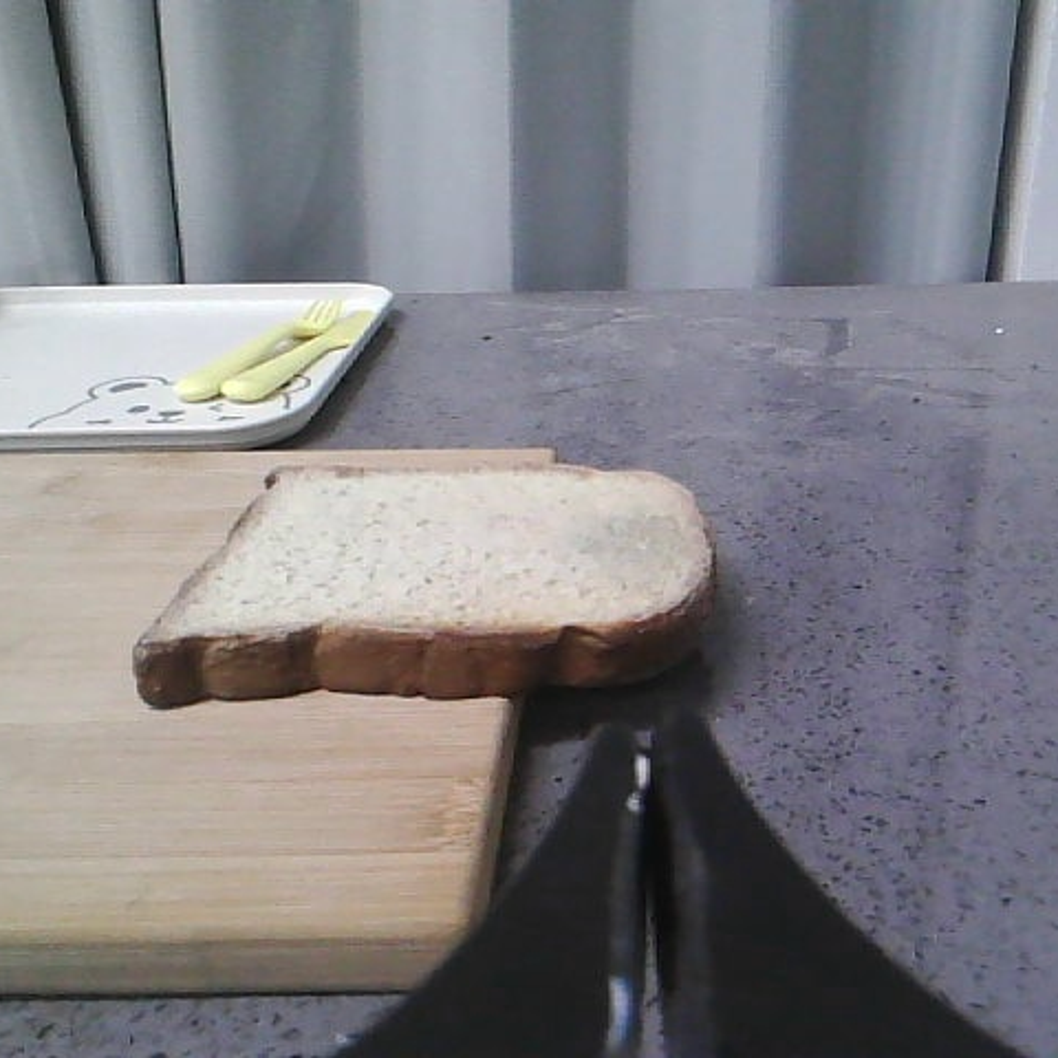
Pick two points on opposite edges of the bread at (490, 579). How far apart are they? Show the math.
Real span ≈ 13.8 cm
Endpoints: (179, 589), (712, 572)
Span in pixels = √((712 − 179)² + (589 − 572)²) = 533 px
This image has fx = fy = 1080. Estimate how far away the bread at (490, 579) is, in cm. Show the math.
Depth = focal length × real span ÷ span in pixels = 1080 × 13.8 ÷ 533 = 28.0 cm
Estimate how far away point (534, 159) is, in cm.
71.7
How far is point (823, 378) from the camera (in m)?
0.544
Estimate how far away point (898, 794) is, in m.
0.253
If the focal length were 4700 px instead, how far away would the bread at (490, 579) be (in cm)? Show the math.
Depth = focal length × real span ÷ span in pixels = 4700 × 13.8 ÷ 533 = 121.7 cm
